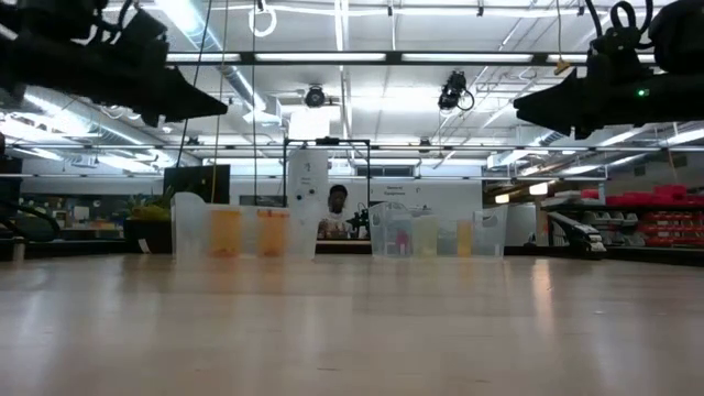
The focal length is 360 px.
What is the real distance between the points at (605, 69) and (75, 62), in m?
0.555
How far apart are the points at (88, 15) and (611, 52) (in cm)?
59.3
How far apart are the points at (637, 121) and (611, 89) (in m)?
0.096
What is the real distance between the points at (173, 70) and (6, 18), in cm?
15.9
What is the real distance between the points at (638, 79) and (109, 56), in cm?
60.2
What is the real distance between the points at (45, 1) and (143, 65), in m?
0.131
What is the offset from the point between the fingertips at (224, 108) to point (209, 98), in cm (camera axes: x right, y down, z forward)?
-1.3, -0.8, -2.0
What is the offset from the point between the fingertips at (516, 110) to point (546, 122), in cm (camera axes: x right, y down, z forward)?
4.5, 1.5, 0.6
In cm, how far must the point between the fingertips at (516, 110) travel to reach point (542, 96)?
5.0
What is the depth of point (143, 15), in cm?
41.1
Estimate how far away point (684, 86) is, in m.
0.395
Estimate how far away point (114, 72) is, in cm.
39.3
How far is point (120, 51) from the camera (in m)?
0.396
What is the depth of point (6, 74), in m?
0.357
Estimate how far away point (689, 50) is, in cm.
39.8
